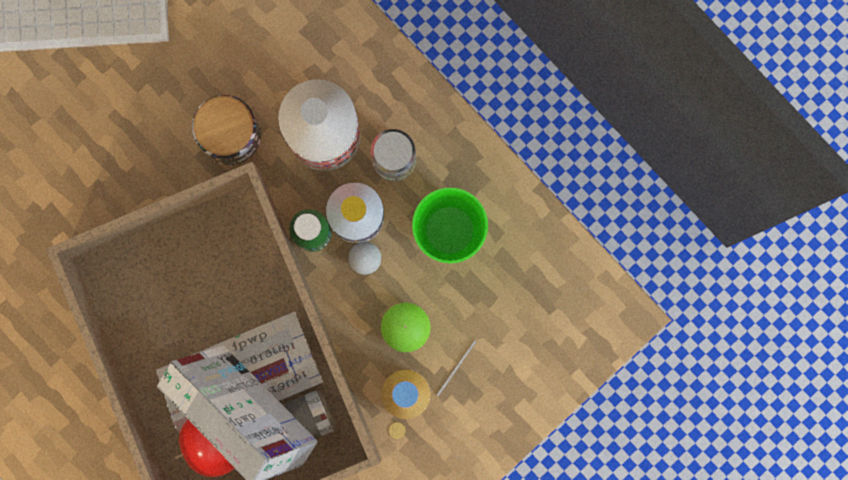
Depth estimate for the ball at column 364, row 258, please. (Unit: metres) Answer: 3.47
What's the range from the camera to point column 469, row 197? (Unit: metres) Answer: 3.41
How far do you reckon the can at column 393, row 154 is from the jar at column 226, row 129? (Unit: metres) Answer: 0.20
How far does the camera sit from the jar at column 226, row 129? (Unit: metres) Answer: 3.39
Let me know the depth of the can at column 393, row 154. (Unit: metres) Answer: 3.39
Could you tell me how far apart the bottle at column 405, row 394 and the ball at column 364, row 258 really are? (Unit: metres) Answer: 0.21
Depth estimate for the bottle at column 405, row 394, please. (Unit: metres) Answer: 3.34
